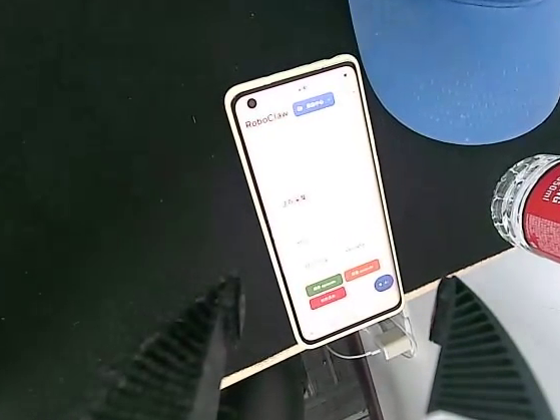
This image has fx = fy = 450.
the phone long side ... 7 in
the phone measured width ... 3 in
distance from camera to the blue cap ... 9 in
